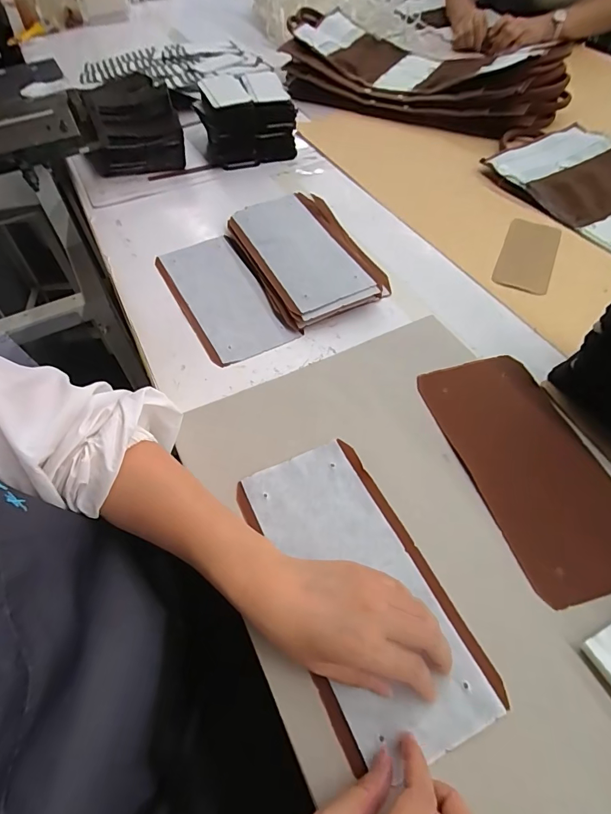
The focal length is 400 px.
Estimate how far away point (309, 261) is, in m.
0.572
